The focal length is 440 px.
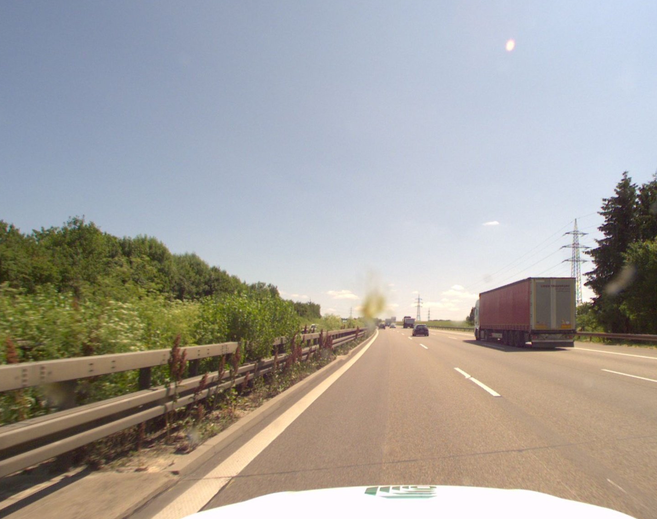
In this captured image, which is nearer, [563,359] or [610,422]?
[610,422]

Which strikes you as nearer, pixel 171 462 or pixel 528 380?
pixel 171 462

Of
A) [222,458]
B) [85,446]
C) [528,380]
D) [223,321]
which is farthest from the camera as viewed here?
[528,380]

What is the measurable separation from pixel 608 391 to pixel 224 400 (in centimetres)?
797

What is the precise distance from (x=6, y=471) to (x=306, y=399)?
6084 millimetres

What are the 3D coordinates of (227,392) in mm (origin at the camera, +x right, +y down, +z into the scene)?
(-1720, 2318, 7829)

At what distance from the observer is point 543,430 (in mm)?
5693

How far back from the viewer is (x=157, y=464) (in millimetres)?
4753

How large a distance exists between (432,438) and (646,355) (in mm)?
17465

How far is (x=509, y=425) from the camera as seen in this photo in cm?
599

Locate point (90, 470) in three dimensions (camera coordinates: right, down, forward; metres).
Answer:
(-2.29, 2.05, 4.47)

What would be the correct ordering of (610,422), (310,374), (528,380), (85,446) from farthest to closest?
(310,374) > (528,380) > (610,422) > (85,446)

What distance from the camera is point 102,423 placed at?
4.42 meters

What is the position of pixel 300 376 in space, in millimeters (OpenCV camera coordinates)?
(-718, 3130, 11830)

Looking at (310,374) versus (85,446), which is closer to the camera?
(85,446)

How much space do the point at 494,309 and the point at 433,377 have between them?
21.2 meters

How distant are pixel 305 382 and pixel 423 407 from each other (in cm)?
391

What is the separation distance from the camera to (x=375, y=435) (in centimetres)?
583

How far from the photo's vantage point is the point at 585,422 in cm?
600

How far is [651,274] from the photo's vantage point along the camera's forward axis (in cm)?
2589

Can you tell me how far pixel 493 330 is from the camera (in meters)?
31.3

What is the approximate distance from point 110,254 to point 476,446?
54464 mm

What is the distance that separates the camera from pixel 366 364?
17.0 m
